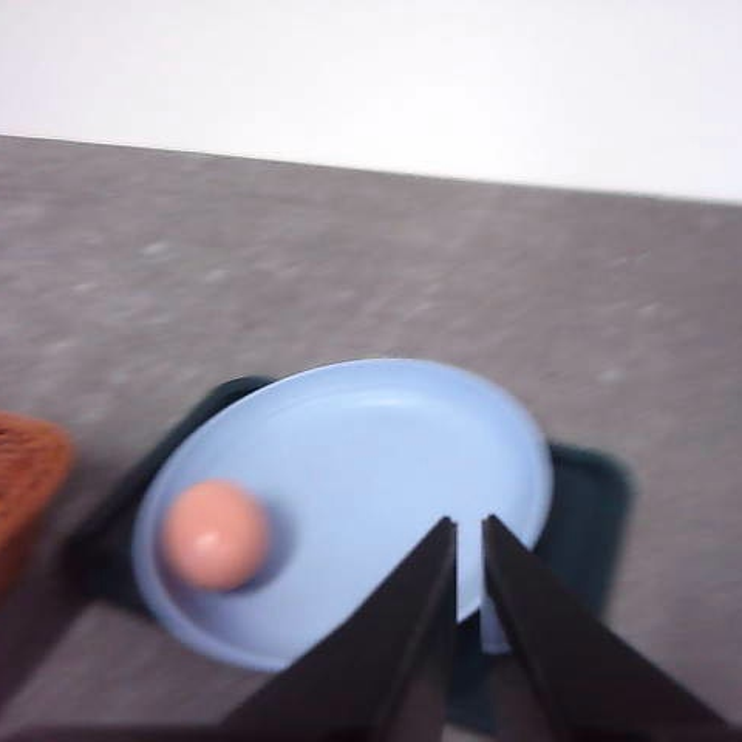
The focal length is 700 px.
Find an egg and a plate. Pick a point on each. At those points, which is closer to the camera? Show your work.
Egg: at (214, 532), depth ≈ 31.6 cm
Plate: at (354, 452), depth ≈ 40.0 cm
Depths: 31.6 < 40.0
Closer to the camera: egg
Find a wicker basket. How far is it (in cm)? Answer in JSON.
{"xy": [14, 462], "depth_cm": 34.6}
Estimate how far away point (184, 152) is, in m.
0.790
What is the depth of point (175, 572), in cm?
32.6
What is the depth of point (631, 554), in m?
0.355
